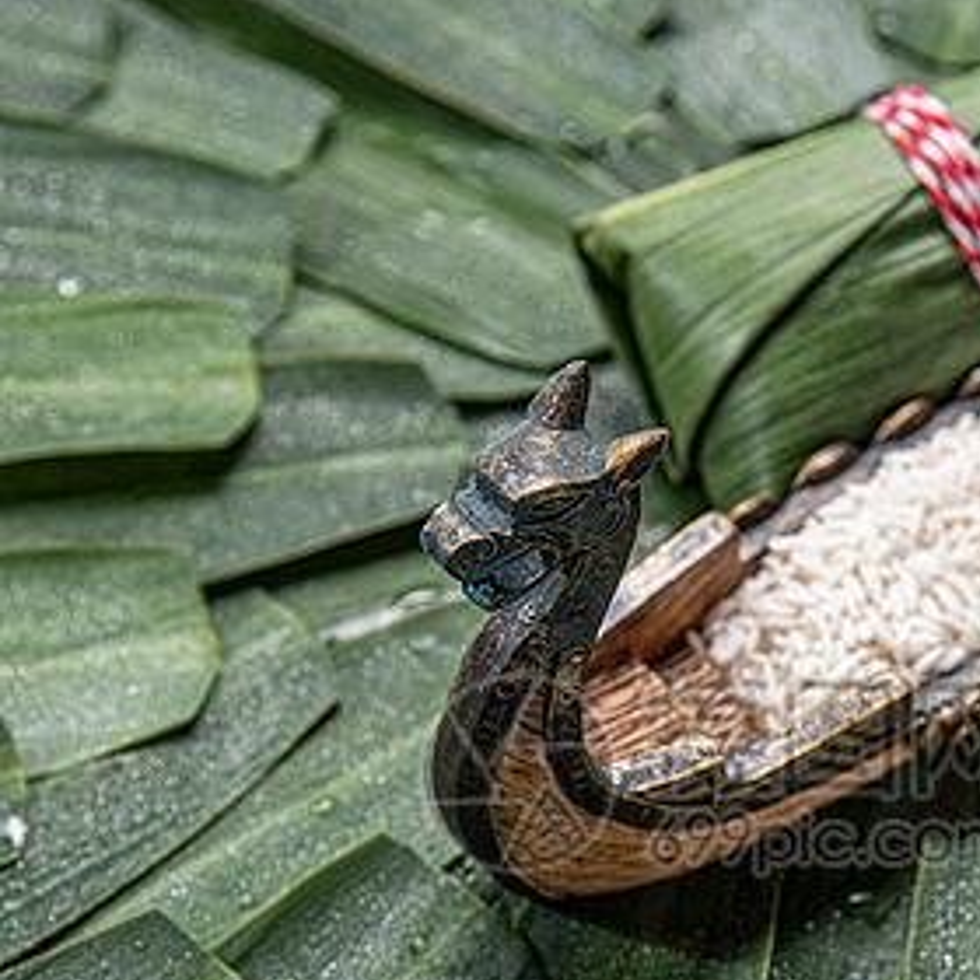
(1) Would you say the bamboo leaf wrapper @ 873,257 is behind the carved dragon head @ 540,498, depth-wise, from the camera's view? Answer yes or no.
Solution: Yes
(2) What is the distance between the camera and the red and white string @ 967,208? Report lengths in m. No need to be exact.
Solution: About 0.32 m
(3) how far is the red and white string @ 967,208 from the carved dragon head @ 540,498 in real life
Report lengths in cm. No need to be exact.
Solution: About 12 cm
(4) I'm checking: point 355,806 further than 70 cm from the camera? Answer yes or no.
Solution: No
